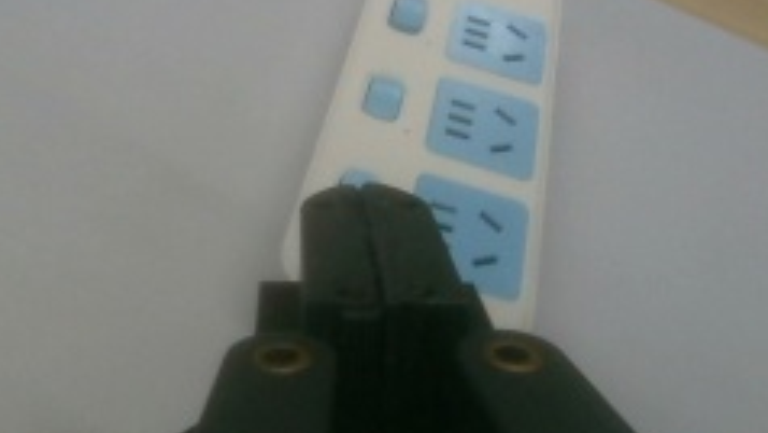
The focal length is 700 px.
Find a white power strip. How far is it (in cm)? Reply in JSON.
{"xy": [440, 108], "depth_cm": 22.6}
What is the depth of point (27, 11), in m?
0.264
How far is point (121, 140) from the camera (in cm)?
23.8
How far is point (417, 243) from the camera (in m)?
0.092
